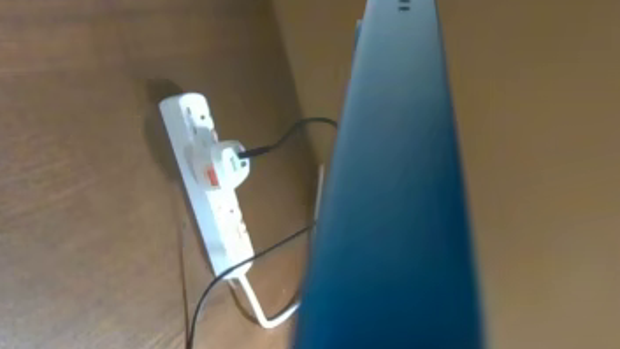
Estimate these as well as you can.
Question: Distance of the surface at (332, 11) from camera < 52 cm? Yes or no?
Answer: No.

Question: hey which is further back, the surface at (93, 192) or the surface at (218, 206)
Answer: The surface at (218, 206) is further.

Question: Estimate depth: the surface at (109, 300).
Answer: About 50.7 cm.

